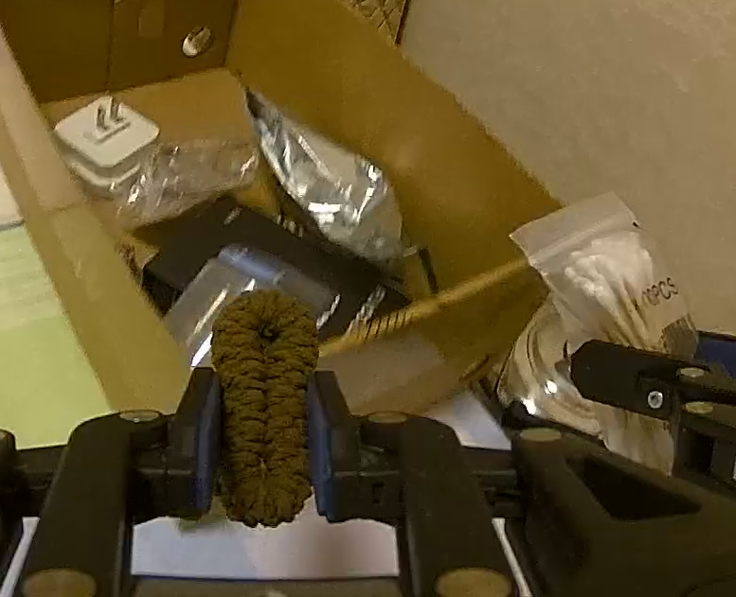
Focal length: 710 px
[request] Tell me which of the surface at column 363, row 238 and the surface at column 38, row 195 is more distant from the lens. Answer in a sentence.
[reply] The surface at column 363, row 238 is further away.
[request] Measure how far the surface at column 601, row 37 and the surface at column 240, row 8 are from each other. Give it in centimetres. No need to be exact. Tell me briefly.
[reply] Just about 46 cm.
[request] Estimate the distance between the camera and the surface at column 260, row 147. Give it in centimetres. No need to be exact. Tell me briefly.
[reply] Depth: 43 cm.
